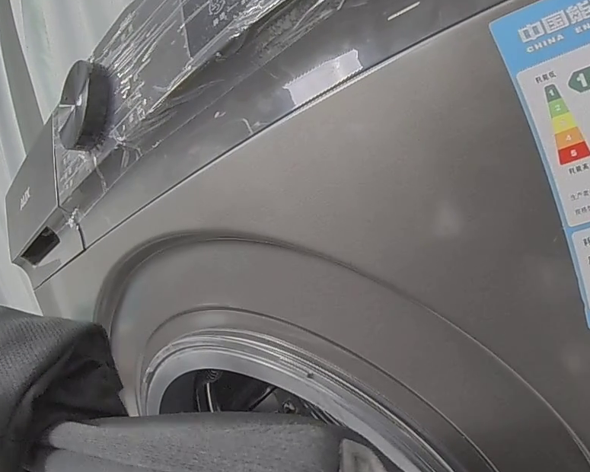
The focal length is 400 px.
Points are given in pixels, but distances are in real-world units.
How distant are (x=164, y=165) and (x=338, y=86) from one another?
0.113m

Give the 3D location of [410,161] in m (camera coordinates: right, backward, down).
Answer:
(0.042, -0.137, -0.027)

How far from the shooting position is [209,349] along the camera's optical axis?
9.67 inches

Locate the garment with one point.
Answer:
(199, 453)

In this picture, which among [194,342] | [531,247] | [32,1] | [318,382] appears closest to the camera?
[531,247]

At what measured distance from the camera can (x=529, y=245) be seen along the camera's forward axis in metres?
0.121

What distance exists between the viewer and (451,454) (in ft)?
0.553

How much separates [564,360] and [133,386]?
0.350 meters

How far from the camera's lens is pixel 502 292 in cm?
13.0

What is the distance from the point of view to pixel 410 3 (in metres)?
0.120

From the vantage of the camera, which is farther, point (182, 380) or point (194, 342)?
point (182, 380)

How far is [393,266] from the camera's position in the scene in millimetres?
154

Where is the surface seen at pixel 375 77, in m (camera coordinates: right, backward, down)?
(0.029, -0.136, -0.058)

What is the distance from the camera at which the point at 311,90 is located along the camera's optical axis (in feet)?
0.497

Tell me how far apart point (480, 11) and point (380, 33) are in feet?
0.118

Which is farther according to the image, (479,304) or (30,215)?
(30,215)

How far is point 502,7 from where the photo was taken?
0.105 meters

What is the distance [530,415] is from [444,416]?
0.041 m
